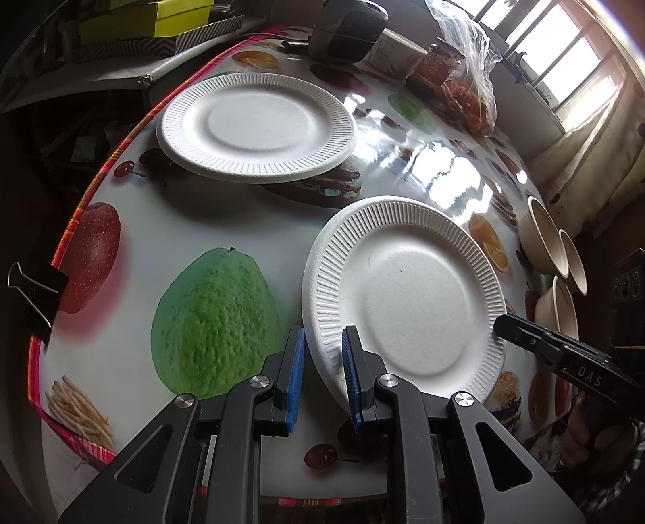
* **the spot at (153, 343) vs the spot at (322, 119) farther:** The spot at (322, 119)
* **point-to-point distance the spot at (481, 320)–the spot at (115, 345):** 10.3 inches
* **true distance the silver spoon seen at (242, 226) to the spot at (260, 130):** Not found
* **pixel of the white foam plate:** (407, 298)
